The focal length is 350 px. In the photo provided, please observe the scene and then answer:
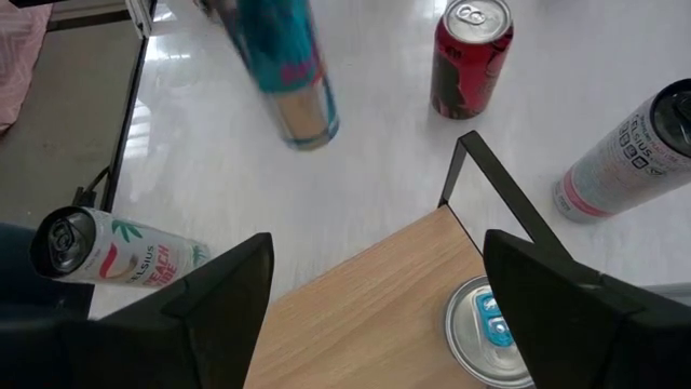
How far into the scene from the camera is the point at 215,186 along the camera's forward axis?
428mm

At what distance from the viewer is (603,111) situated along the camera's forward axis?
370 millimetres

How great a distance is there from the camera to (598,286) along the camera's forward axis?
75 mm

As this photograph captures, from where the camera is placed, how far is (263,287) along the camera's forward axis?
0.09 meters

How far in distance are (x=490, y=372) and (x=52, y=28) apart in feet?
8.19

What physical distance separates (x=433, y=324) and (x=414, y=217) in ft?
0.39

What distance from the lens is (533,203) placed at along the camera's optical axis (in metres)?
0.35

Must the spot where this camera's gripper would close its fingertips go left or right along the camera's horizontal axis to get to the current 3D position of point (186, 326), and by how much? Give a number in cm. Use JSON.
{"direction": "left", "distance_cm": 3.6}

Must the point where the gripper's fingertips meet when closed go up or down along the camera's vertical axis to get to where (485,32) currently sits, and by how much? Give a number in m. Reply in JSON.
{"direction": "up", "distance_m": 0.149}

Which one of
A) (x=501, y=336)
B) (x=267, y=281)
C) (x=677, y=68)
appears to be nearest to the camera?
(x=267, y=281)

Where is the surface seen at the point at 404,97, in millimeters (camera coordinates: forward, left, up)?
(419, -72, 117)

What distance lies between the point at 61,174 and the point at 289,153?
1601 millimetres

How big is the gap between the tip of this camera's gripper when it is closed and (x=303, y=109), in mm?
160

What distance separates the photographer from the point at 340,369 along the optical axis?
0.952 ft

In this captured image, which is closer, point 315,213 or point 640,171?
point 640,171

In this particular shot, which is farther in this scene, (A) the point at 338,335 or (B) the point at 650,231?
(B) the point at 650,231

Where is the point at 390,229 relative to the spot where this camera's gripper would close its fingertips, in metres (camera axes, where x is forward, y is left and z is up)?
(0.262, -0.038, -0.017)

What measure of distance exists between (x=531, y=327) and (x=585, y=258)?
0.30 m

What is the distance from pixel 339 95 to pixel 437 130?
0.13 metres

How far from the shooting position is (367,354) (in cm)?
29.0

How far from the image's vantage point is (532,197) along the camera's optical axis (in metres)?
0.35

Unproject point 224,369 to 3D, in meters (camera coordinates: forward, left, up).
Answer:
(0.071, 0.025, -0.035)

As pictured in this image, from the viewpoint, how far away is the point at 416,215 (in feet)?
1.22

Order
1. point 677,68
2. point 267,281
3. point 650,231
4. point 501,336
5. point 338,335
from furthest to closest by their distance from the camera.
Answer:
point 677,68, point 650,231, point 338,335, point 501,336, point 267,281

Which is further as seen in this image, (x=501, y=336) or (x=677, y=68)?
(x=677, y=68)

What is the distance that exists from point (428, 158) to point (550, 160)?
0.12m

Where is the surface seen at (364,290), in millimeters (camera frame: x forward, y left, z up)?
(306, -18, -83)
